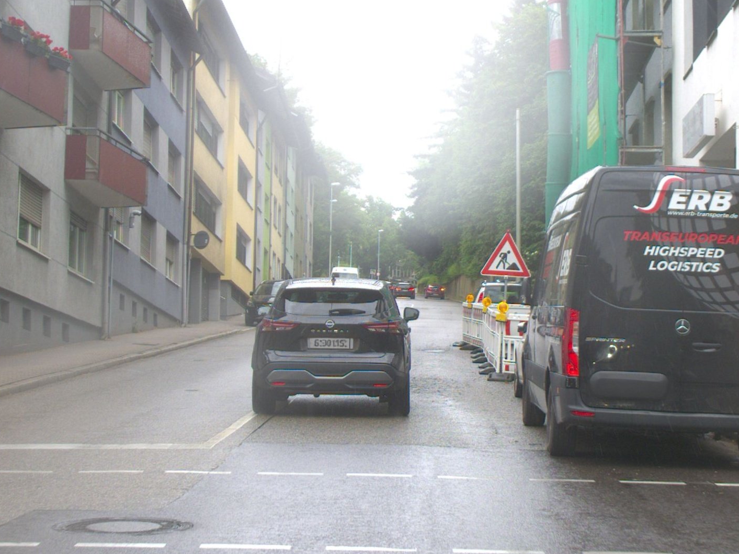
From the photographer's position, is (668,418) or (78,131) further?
(78,131)

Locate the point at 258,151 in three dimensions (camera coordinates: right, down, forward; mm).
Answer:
(-4605, -5200, 74363)

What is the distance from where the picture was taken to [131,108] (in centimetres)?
4625

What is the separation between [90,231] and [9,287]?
8.47 m

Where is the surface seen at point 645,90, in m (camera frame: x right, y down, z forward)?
(5.46, -3.66, 35.62)

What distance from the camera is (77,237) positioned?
3741cm

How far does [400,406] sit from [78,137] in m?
18.8

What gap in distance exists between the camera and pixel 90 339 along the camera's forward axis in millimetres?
39126

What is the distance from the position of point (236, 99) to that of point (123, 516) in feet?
183

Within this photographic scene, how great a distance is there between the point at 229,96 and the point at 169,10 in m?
13.9

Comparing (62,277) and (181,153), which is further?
(181,153)

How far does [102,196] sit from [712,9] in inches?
650

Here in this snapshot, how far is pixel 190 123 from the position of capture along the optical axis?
55.4 metres

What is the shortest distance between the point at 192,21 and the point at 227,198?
1249 centimetres

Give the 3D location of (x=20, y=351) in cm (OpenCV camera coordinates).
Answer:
(-638, 135, 3261)

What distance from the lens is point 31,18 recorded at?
3292cm

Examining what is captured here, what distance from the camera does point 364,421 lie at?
19.7 meters

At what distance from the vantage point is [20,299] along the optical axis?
32624mm

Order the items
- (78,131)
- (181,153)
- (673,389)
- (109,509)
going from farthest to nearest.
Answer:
(181,153)
(78,131)
(673,389)
(109,509)

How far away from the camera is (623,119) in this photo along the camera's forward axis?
110 feet

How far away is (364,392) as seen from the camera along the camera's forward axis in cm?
1975

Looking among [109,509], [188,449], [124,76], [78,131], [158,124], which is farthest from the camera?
[158,124]

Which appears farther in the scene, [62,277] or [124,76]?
[124,76]
